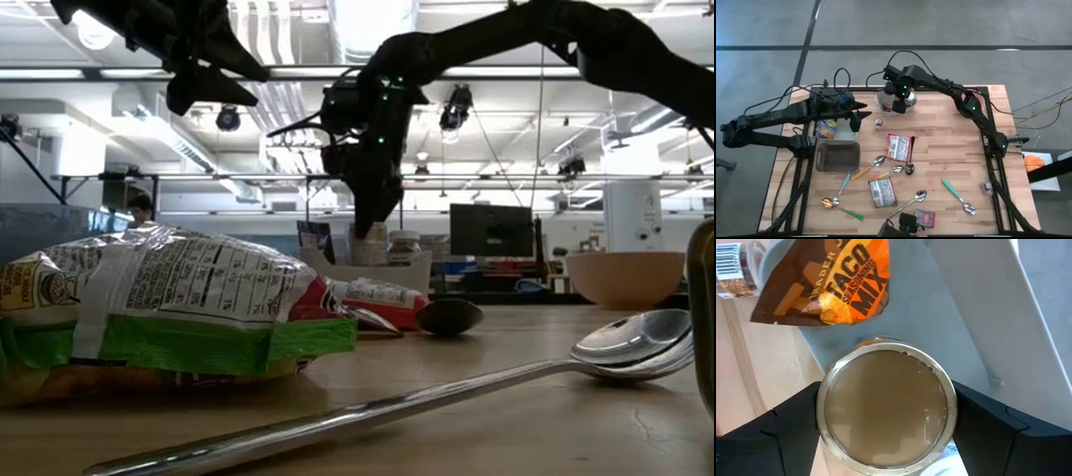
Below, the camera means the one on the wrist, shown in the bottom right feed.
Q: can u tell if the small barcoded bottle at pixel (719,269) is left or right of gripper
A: Going by the photo, left.
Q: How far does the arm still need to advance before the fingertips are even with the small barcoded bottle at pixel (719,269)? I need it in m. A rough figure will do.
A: 0.07 meters more.
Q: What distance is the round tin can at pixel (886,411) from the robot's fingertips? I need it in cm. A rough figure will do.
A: Approximately 2 centimeters.
